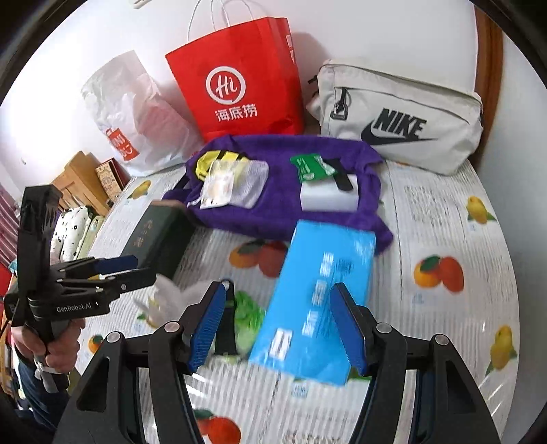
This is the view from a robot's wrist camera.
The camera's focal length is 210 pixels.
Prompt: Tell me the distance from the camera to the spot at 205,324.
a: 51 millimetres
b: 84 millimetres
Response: b

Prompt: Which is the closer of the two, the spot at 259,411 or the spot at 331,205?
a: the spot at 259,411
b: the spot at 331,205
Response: a

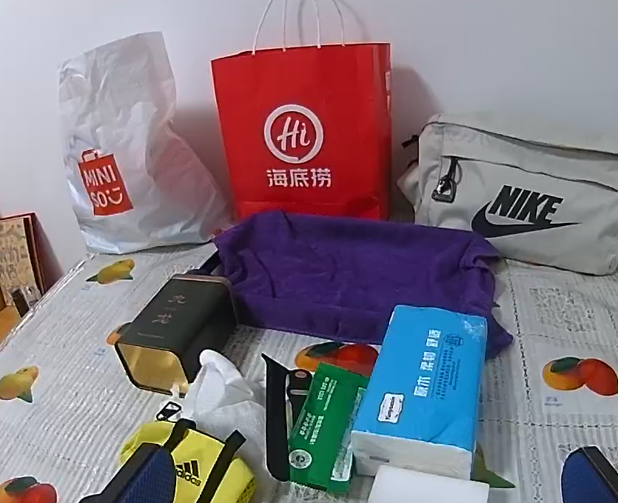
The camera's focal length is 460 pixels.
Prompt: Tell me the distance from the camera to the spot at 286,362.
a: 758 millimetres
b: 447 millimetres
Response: b

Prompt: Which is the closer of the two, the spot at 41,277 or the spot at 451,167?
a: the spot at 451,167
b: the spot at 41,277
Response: a

